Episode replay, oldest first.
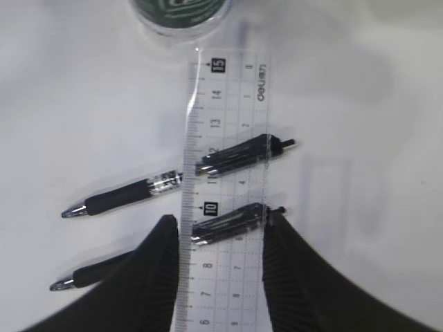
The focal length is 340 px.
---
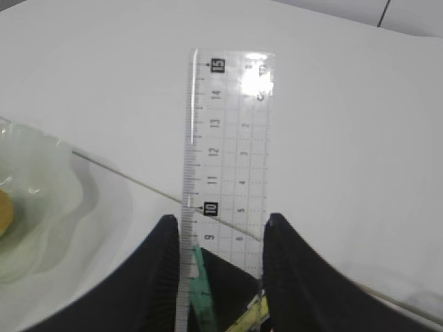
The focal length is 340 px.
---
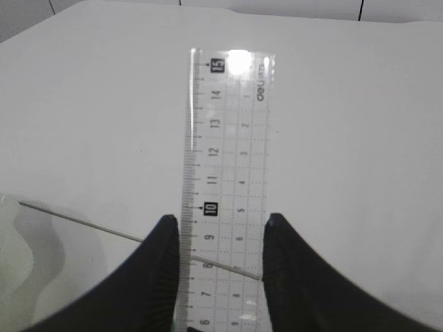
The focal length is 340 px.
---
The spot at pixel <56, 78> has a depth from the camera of 60.1 cm.
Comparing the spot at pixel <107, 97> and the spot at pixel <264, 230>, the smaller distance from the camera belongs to the spot at pixel <264, 230>.
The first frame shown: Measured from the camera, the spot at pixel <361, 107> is 22.2 cm away.
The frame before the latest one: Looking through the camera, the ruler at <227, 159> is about 11.6 cm away.
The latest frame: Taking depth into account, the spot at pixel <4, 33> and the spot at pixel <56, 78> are 74.4 cm apart.
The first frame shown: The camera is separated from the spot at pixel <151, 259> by 8.7 cm.
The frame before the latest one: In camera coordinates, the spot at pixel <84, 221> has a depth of 37.2 cm.
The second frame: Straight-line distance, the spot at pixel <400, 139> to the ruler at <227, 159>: 44.3 cm.
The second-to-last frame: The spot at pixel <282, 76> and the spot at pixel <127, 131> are 28.2 cm apart.
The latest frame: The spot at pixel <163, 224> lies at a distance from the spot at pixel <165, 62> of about 54.7 cm.
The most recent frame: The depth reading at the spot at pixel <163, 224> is 10.7 cm.
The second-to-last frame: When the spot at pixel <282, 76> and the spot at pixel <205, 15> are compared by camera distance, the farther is the spot at pixel <205, 15>.
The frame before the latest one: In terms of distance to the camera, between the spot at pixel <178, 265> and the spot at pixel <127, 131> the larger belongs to the spot at pixel <127, 131>.
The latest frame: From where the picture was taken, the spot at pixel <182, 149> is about 42.6 cm away.
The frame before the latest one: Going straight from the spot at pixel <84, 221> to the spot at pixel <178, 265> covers 29.7 cm.
